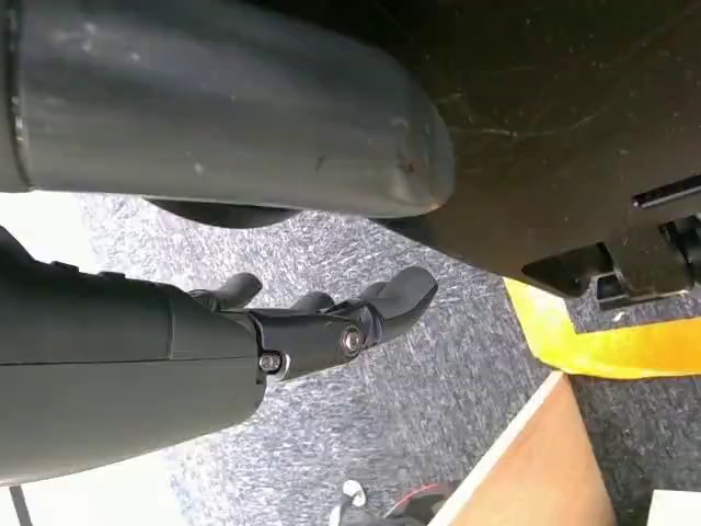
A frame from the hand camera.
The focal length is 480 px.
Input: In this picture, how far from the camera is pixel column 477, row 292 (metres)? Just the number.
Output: 0.415
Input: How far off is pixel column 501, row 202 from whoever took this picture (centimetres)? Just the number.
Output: 10.2
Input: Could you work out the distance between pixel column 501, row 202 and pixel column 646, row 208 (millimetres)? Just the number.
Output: 32
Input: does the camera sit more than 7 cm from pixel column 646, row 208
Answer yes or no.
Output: yes
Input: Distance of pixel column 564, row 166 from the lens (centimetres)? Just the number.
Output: 9.1
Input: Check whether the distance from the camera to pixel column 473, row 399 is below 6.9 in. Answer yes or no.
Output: no
